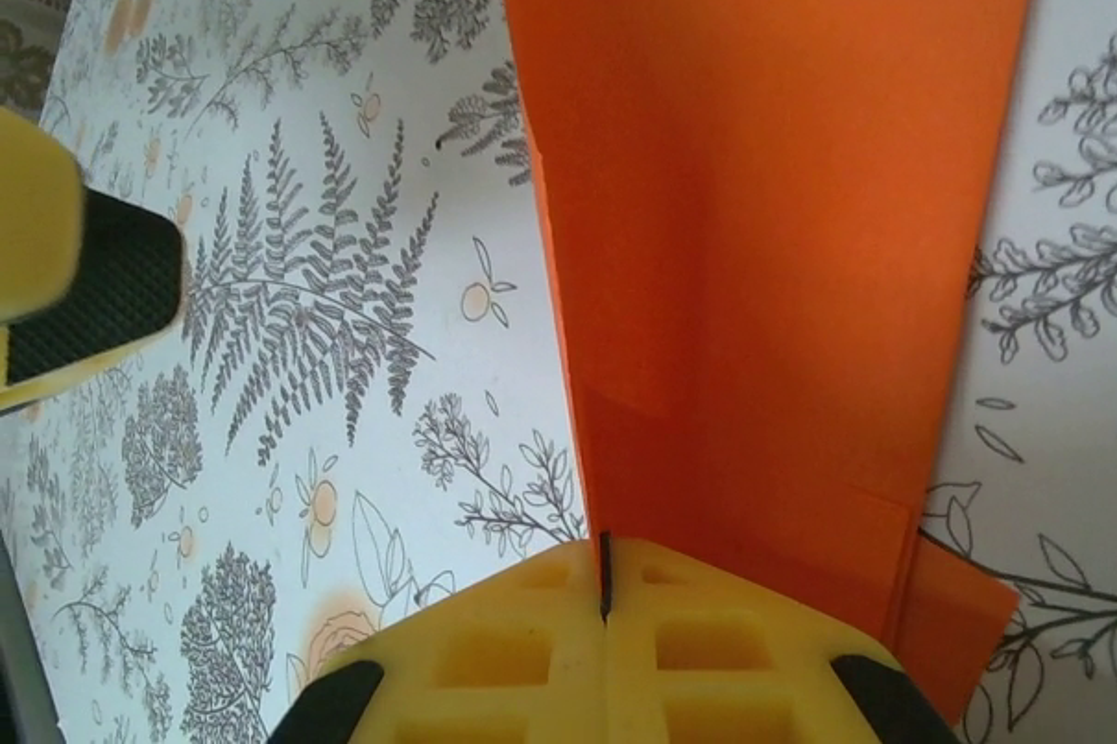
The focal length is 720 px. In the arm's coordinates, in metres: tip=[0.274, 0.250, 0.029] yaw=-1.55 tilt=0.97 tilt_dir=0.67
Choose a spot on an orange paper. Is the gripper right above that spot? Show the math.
Orange paper: pixel (765, 50)
Where the gripper would land: (680, 566)
Offset right in the image ≈ 0.024 m
Offset up in the image ≈ 0.073 m
Image right, in the arm's axes = (cos(yaw), sin(yaw)) = (cos(-1.55), sin(-1.55)) = (0.021, -1.000)
Image up, in the arm's axes = (-sin(yaw), cos(yaw)) = (1.000, 0.021)
Move = offset right · image right + offset up · image up = 0.024 · (0.021, -1.000) + 0.073 · (1.000, 0.021) = (0.074, -0.022) m
Target = tip + move = (0.274, 0.250) + (0.074, -0.022) = (0.348, 0.228) m
Length of the move = √(0.074² + (-0.022)²) = 0.077 m
Lined up (within 0.02 m)? 0.077 ≥ 0.02, so no
